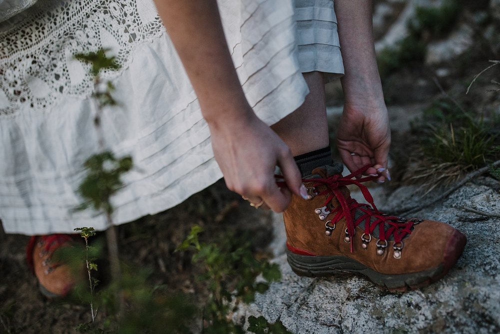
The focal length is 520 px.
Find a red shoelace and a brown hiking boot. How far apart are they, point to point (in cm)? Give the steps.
Red shoelace: at (365, 209), depth ≈ 78.1 cm
Brown hiking boot: at (364, 236), depth ≈ 74.9 cm
Gap in the image plane ≈ 3.7 cm
Depth gap = 78.1 - 74.9 = 3.2 cm
Straight-line distance = √(gap in the image plane² + depth gap²) = √(3.7² + 3.2²) = 4.9 cm
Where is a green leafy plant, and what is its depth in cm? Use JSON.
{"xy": [104, 160], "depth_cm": 58.1}
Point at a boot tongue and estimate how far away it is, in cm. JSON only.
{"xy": [346, 192], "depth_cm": 79.9}
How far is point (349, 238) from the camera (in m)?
0.757
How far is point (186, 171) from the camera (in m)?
0.861
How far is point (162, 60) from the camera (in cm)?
82.0
